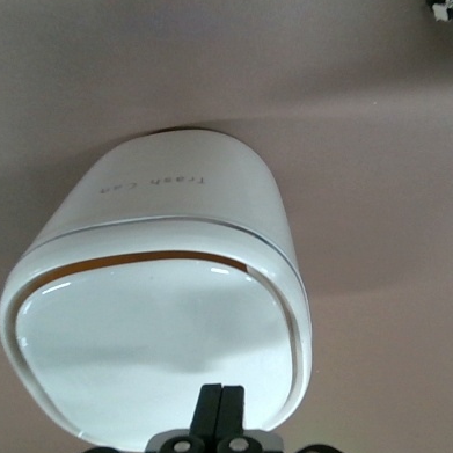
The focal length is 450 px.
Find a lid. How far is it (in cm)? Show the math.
Position in the image: (122, 336)
Opposite edges: (23, 370), (291, 324)
Apparent size = √((291 - 23)² + (370 - 324)²) = 272 px
Physical size ≈ 11.8 cm
Depth = focal length · physical size / apparent size = 450 · 11.8 / 272 = 19.5 cm
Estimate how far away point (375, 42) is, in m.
0.26
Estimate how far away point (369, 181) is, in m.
0.30
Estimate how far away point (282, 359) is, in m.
0.20
